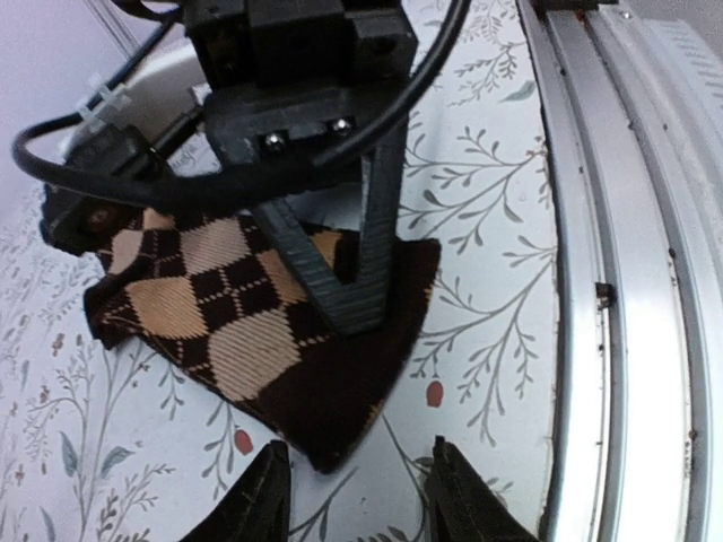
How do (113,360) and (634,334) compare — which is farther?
(113,360)

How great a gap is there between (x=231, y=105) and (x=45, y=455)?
216 mm

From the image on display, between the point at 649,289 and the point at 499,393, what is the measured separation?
6.2 centimetres

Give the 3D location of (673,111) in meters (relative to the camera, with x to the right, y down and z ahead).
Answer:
(0.153, -0.075, 0.133)

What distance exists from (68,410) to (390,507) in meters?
0.18

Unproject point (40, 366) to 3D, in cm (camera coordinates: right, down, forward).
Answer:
(-21.7, 6.8, 19.4)

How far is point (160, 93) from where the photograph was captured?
11.8 centimetres

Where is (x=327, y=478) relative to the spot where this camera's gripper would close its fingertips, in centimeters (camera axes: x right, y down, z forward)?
(-1.0, 1.5, 1.5)

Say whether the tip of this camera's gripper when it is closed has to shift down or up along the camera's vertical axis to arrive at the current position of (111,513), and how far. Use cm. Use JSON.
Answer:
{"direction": "down", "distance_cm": 5.7}

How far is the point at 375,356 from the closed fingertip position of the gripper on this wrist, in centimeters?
3.3

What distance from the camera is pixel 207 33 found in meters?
0.09

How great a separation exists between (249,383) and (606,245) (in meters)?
0.14

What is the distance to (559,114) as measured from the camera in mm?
158

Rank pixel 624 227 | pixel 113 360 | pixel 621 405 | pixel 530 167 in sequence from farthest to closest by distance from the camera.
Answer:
1. pixel 113 360
2. pixel 530 167
3. pixel 624 227
4. pixel 621 405

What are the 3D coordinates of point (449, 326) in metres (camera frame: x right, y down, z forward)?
(0.030, 0.020, 0.123)

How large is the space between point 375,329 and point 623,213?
102mm

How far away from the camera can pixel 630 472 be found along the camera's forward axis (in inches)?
3.08

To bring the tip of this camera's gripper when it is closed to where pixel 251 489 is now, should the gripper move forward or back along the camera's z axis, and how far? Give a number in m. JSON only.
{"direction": "back", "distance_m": 0.025}

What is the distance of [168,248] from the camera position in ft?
0.61

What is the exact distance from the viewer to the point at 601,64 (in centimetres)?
16.9

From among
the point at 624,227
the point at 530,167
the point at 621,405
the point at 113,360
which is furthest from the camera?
the point at 113,360

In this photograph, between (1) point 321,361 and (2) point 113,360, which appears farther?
(2) point 113,360

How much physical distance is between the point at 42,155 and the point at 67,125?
623mm

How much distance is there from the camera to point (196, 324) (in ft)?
0.49

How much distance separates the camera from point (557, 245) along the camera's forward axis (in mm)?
127

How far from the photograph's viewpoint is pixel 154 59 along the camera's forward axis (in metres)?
0.11

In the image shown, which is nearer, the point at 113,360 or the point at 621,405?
the point at 621,405
